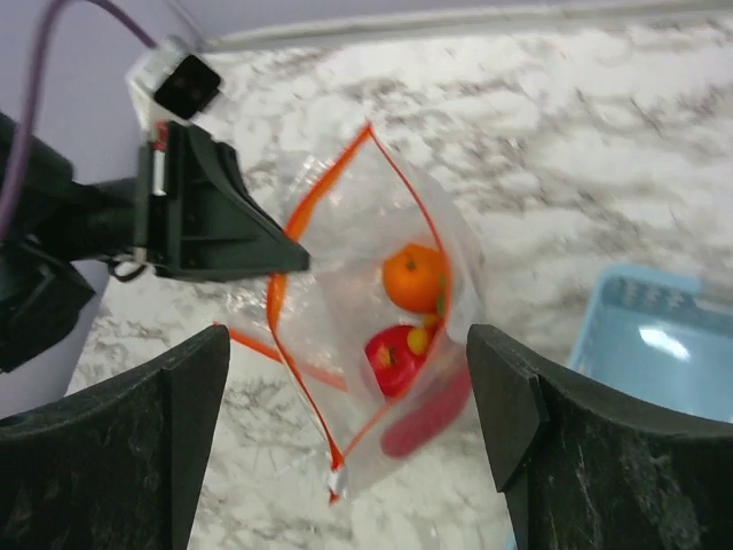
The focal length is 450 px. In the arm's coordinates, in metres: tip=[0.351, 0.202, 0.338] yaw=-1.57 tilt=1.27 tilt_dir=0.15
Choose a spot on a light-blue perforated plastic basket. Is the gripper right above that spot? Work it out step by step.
Light-blue perforated plastic basket: at (655, 338)
Going straight down, the gripper lands at: (509, 403)
Offset right in the picture ≈ 0.129 m
Offset up in the picture ≈ 0.047 m
Picture right, in the arm's axes = (cos(yaw), sin(yaw)) = (cos(-1.57), sin(-1.57)) = (0.001, -1.000)
Picture up, in the arm's axes = (-sin(yaw), cos(yaw)) = (1.000, 0.001)
Move = offset right × picture right + offset up × picture up = 0.129 × (0.001, -1.000) + 0.047 × (1.000, 0.001) = (0.047, -0.129) m
New position = tip + move = (0.351, 0.202) + (0.047, -0.129) = (0.398, 0.073) m
Distance to move = √(0.047² + (-0.129)²) = 0.137 m
Lined up (within 0.02 m)? 0.137 ≥ 0.02, so no
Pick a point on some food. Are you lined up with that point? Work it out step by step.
Food: at (414, 275)
Going straight down, the gripper lands at: (509, 403)
Offset right in the picture ≈ -0.061 m
Offset up in the picture ≈ 0.112 m
Picture right, in the arm's axes = (cos(yaw), sin(yaw)) = (cos(-1.57), sin(-1.57)) = (0.001, -1.000)
Picture up, in the arm's axes = (-sin(yaw), cos(yaw)) = (1.000, 0.001)
Move = offset right × picture right + offset up × picture up = -0.061 × (0.001, -1.000) + 0.112 × (1.000, 0.001) = (0.112, 0.061) m
New position = tip + move = (0.351, 0.202) + (0.112, 0.061) = (0.463, 0.263) m
Distance to move = √(0.112² + 0.061²) = 0.128 m
Lined up (within 0.02 m)? 0.128 ≥ 0.02, so no
